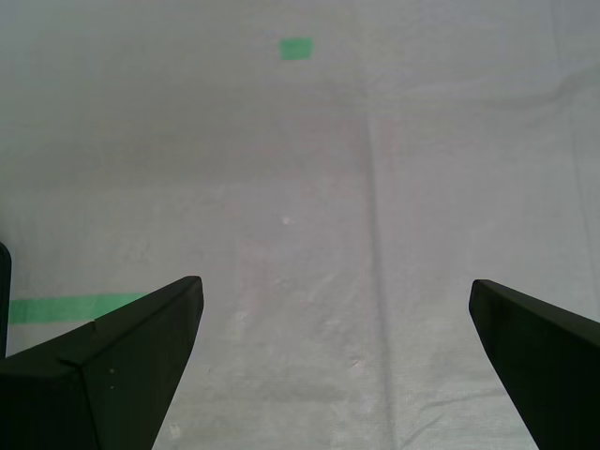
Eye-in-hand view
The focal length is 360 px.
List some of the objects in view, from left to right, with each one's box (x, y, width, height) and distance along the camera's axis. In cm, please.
1. black object: [0, 243, 11, 117]; 28.2 cm
2. green tape: [8, 293, 136, 31]; 28.2 cm
3. green tape: [279, 38, 34, 22]; 31.3 cm

